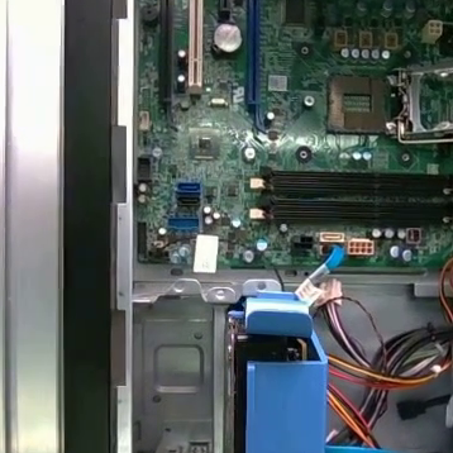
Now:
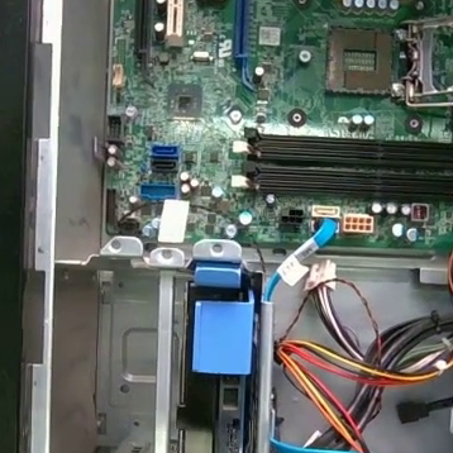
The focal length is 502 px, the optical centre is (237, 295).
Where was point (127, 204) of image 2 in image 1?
[155, 235]
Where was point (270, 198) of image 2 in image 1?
[283, 227]
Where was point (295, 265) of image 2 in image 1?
[310, 287]
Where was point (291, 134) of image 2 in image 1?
[300, 170]
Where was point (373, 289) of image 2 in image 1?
[374, 302]
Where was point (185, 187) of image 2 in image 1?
[208, 219]
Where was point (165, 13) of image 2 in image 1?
[186, 66]
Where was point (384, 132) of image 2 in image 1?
[380, 165]
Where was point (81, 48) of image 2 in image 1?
hidden
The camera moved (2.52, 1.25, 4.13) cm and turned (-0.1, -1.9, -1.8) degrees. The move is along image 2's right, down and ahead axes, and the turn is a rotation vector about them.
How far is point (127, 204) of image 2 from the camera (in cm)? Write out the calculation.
Same point in image 1: (155, 235)
Lens distortion: small
With the camera's turn undone = (155, 235) rotated by (0.1, 1.9, 1.8) degrees = (174, 232)
Parallax in x = 174 - 127 = 47 px
Pixels from centre = 174 - 237 = -63 px
Depth = (focal length * move right - pixels from centre * move ahead) / parallax = (502 * 2.52 - (-63) * 4.13) / 47 = (1265.04 - (-260.19)) / 47 = 1525.23 / 47 = 32.5 cm
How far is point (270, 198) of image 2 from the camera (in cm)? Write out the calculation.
Same point in image 1: (283, 227)
Lens distortion: small
With the camera's turn undone = (283, 227) rotated by (0.1, 1.9, 1.8) degrees = (302, 228)
Parallax in x = 302 - 270 = 32 px
Pixels from centre = 302 - 237 = 65 px
Depth = (focal length * move right - pixels from centre * move ahead) / parallax = (502 * 2.52 - 65 * 4.13) / 32 = (1265.04 - 268.45) / 32 = 996.59 / 32 = 31.1 cm
